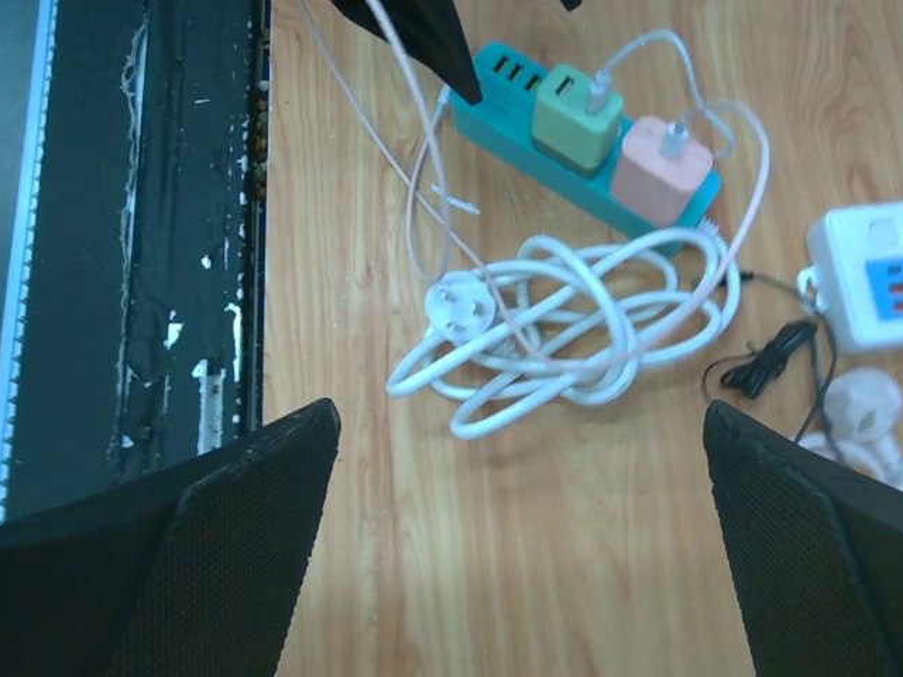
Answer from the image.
What depth does the camera see the blue USB socket block at (493, 123) at (mm)?
338 millimeters, roughly.

Project the fingertip-to-long white power strip at (858, 240) vector onto the approach axis: how long is it (mm)?
The long white power strip at (858, 240) is 173 millimeters ahead.

Is the long white power strip at (858, 240) right of the gripper or left of it?
Going by the photo, right.

Where's the blue USB socket block at (493, 123) relative to the claw, left or right?
My answer: left.

